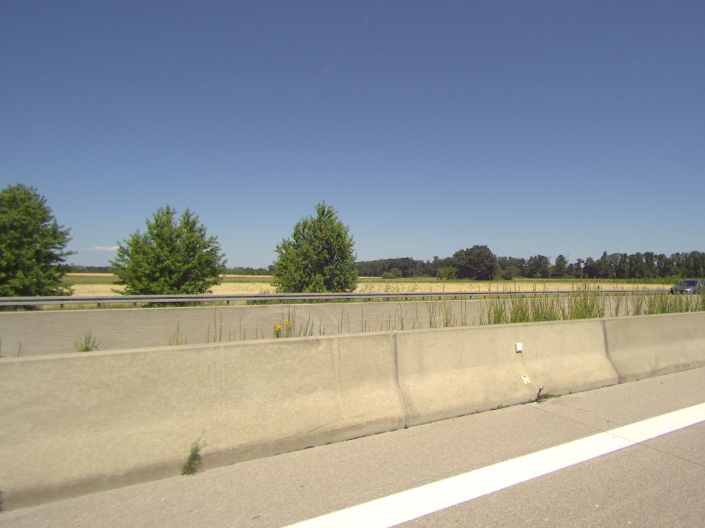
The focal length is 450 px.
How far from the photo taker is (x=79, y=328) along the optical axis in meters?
5.10

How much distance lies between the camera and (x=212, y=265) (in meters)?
26.1

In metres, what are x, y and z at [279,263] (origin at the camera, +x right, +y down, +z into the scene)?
(-4.82, -0.02, 30.36)

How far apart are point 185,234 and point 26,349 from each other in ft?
69.6

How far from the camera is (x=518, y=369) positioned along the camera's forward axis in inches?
203

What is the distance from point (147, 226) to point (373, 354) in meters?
23.5

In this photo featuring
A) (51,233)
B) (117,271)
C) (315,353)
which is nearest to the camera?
(315,353)

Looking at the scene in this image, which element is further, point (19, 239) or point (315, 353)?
point (19, 239)

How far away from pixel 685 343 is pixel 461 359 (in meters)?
4.91

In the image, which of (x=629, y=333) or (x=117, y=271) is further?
(x=117, y=271)

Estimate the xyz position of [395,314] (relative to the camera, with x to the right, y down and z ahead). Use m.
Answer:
(0.68, 0.76, 7.03)

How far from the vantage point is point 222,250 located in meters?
26.9

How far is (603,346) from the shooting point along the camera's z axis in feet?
19.8

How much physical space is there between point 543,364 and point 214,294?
755 inches

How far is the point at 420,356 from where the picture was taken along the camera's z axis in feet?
14.9

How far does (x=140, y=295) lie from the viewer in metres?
20.7

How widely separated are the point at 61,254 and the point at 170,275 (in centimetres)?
527

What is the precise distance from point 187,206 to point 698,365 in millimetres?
24791

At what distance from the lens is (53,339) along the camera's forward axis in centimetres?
501

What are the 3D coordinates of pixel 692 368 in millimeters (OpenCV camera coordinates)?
(5229, 1549, 6538)

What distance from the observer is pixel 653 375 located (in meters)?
5.96

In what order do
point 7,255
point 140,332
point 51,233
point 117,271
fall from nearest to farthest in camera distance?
point 140,332 < point 7,255 < point 51,233 < point 117,271
